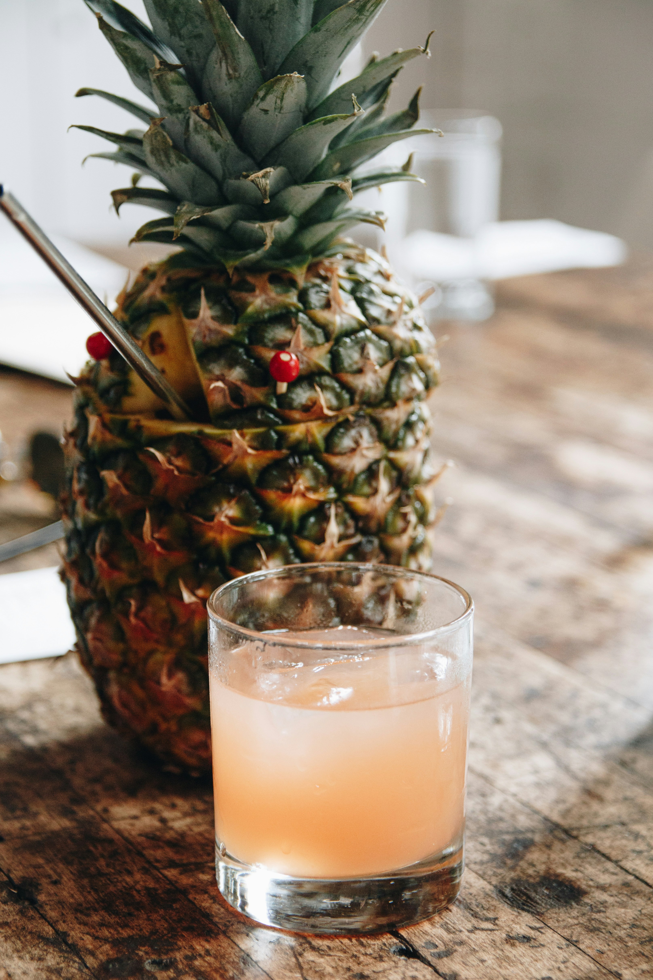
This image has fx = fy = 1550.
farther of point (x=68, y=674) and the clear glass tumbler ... point (x=68, y=674)
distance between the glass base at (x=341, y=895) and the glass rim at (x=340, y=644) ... 8.1 cm
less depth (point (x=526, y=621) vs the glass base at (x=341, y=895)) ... the glass base at (x=341, y=895)
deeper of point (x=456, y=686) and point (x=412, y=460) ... point (x=412, y=460)
